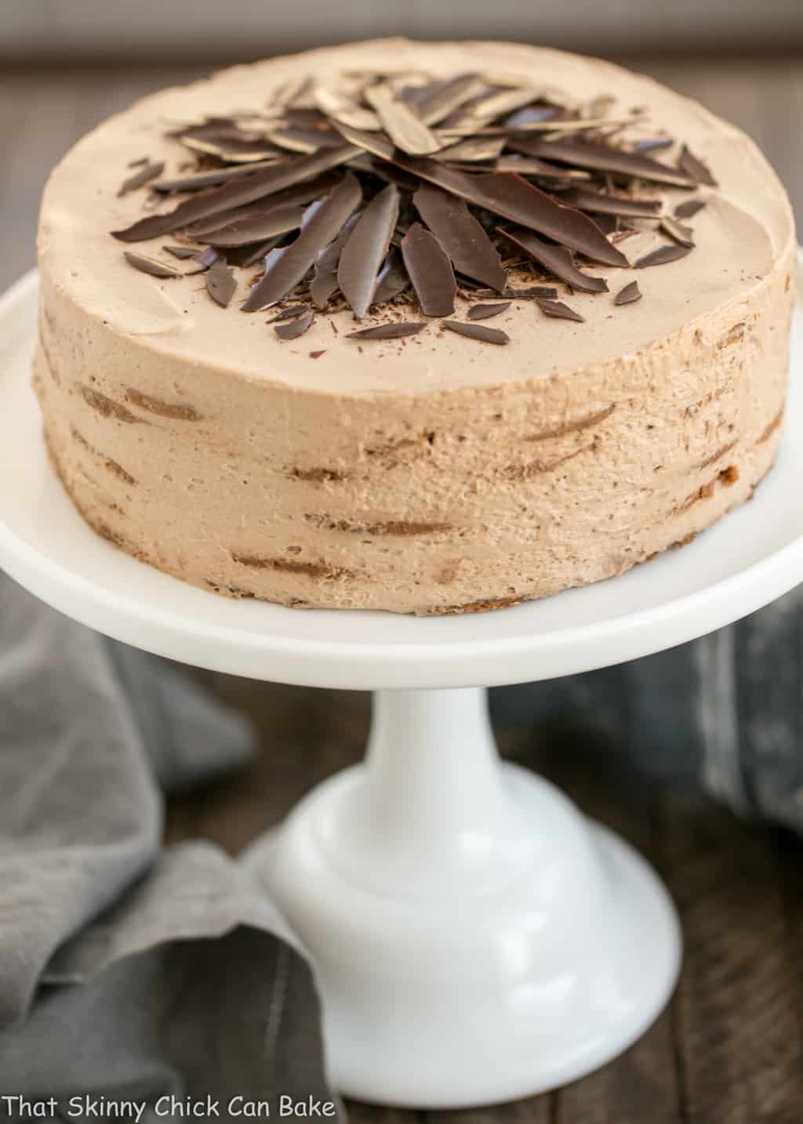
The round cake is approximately 0.200 m in width.
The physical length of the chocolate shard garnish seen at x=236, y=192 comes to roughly 0.071 m.
